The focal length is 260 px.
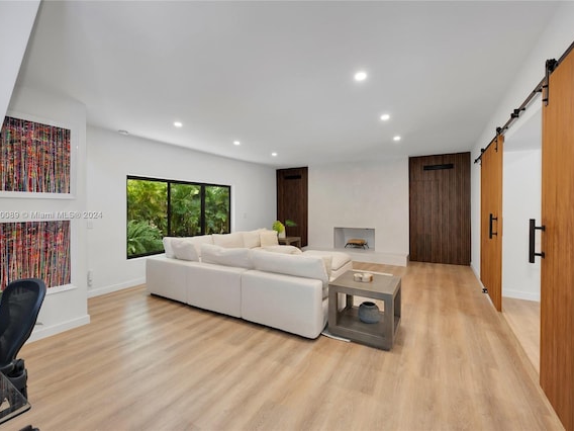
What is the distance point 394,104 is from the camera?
3.11 m

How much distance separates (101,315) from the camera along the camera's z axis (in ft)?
11.0

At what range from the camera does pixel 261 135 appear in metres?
4.50

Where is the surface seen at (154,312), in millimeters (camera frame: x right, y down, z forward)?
(-1701, 1242, 3432)

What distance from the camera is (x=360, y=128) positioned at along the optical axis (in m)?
4.10

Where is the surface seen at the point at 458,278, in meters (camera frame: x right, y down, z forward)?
(3.17, 1.17, 4.72)

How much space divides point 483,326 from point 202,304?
10.8 ft

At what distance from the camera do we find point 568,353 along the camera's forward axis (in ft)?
4.50

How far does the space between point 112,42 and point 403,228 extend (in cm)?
625

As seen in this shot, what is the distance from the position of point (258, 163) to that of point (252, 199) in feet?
3.42

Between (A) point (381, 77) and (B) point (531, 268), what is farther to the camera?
(B) point (531, 268)

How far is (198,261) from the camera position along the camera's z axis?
147 inches

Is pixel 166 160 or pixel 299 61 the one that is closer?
pixel 299 61

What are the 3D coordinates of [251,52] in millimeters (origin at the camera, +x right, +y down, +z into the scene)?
(-281, -1301, 2098)

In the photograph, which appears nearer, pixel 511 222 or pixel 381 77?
pixel 381 77

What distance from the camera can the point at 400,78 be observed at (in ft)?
8.08

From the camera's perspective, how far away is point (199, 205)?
5991 mm

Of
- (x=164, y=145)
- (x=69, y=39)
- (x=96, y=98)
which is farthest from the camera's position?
(x=164, y=145)

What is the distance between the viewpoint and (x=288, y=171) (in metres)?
8.16

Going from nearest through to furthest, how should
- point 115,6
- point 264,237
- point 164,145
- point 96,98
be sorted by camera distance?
point 115,6
point 96,98
point 164,145
point 264,237

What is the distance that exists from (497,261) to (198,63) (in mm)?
3840

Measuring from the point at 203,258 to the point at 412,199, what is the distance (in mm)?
5138

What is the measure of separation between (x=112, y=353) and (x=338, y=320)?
2177 mm
